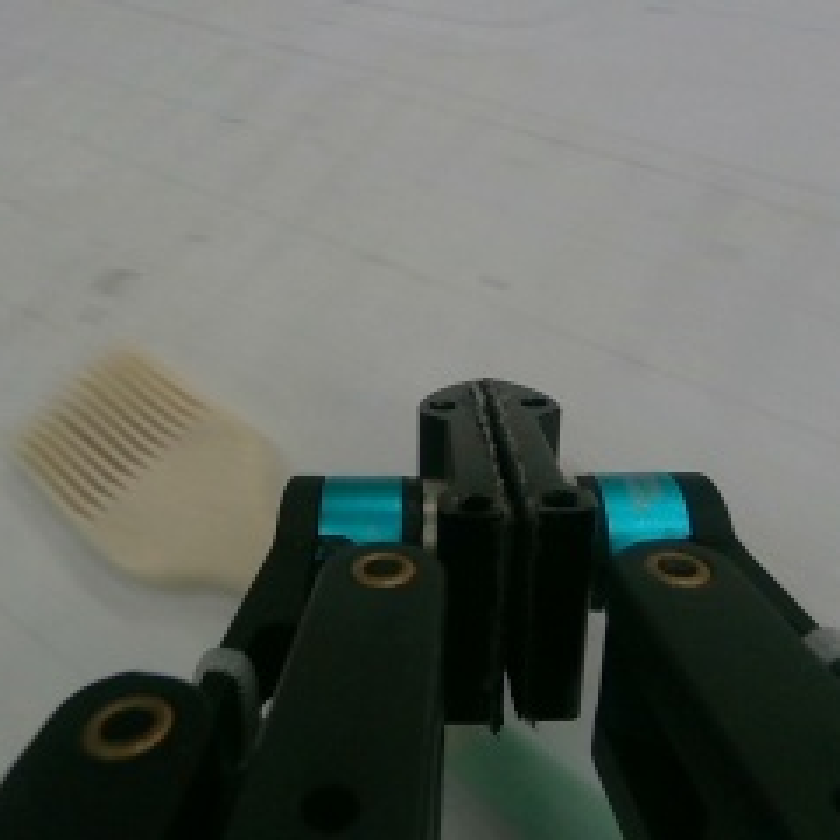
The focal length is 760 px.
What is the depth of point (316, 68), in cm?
20.0
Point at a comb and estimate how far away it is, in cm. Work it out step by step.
Pixel: (148, 481)
Opposite edges: (103, 552), (207, 399)
Span in pixels = √((207 - 103)² + (552 - 399)²) = 185 px
Physical span ≈ 3.4 cm
Depth = focal length × physical span / span in pixels = 760 × 3.4 / 185 = 14.0 cm
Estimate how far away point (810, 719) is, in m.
0.051
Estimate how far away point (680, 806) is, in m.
0.064
